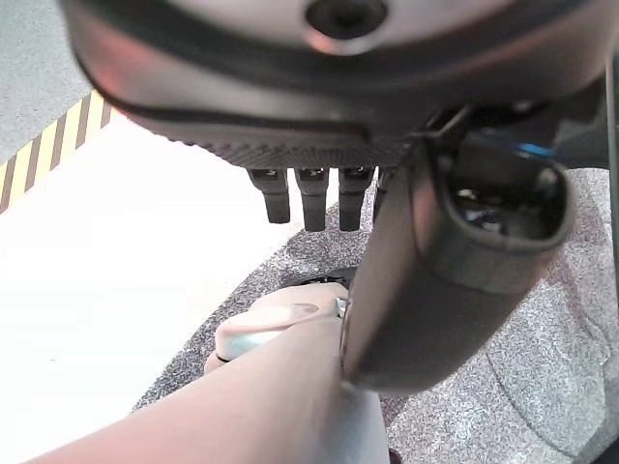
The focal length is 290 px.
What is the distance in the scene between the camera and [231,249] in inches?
20.93

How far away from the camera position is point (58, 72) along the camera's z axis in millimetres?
563

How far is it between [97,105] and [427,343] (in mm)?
728

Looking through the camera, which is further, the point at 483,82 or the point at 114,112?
the point at 114,112

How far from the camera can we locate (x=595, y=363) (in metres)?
0.527

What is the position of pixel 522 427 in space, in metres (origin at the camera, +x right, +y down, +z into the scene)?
(0.340, 0.316, 0.501)

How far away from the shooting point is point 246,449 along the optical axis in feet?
0.276

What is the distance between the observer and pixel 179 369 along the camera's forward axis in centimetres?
49.7

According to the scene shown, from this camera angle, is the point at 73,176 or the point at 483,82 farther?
the point at 73,176

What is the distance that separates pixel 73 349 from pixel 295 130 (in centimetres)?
63.8

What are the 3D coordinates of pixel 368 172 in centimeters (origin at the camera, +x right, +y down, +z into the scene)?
(2.1, -3.4, 14.0)

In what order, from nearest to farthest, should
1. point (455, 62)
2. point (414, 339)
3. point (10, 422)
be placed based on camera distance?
point (455, 62), point (414, 339), point (10, 422)

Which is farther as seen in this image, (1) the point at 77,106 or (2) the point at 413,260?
(1) the point at 77,106

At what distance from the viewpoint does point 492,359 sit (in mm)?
516

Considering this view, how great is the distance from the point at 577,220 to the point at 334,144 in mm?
701

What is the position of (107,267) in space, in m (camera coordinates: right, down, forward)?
(-0.384, 0.042, 0.518)

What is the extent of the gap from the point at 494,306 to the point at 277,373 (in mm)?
79

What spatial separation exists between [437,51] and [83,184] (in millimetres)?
680

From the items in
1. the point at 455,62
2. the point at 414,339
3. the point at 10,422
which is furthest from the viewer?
the point at 10,422

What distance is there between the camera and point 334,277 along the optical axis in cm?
49.7

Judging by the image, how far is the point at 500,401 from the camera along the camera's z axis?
506mm

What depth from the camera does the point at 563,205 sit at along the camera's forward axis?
54 mm

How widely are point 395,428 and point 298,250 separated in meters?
0.343
